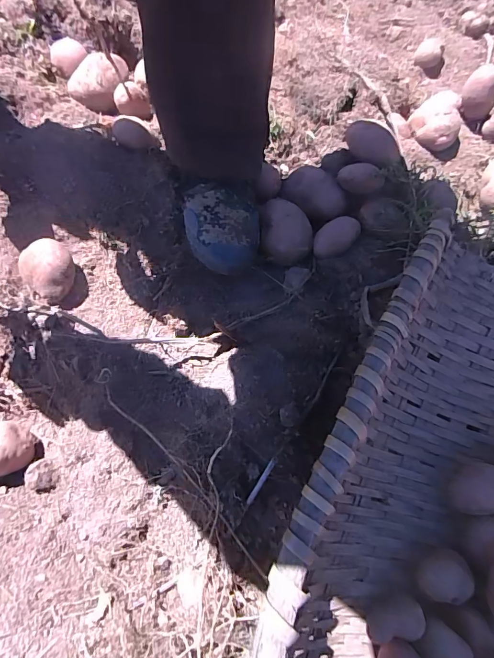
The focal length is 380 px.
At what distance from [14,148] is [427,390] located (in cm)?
57.0

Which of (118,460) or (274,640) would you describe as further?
(118,460)

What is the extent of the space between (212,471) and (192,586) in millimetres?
98

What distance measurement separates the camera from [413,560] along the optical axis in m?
0.31

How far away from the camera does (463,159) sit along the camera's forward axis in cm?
52.4

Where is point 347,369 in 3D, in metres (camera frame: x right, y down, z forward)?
(0.113, 0.046, 0.425)

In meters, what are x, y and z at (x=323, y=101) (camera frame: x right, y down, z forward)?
(0.105, -0.311, 0.515)

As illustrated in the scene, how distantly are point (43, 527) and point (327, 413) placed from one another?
313 millimetres

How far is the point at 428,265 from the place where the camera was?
0.32 metres

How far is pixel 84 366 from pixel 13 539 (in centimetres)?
18.2

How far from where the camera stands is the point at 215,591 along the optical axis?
1.069 ft

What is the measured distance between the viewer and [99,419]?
396mm

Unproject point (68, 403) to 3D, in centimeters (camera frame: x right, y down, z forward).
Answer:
(-20.3, 8.5, 42.9)

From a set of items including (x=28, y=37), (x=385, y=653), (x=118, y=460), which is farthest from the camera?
(x=28, y=37)

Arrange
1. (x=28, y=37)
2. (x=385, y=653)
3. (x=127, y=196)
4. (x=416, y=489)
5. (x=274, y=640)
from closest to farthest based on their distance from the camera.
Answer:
(x=274, y=640)
(x=385, y=653)
(x=416, y=489)
(x=127, y=196)
(x=28, y=37)

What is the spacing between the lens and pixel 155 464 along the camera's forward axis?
37.5cm

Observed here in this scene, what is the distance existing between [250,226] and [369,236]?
0.15 m

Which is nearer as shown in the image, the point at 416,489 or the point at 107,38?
the point at 416,489

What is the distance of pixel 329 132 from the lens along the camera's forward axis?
1.695 feet

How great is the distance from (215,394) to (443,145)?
0.45 metres

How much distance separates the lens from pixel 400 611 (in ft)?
0.93

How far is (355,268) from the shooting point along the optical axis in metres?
0.46

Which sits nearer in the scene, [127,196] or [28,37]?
[127,196]
